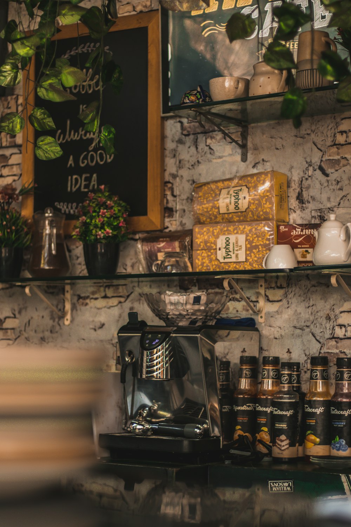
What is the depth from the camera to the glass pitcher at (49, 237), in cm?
255.7
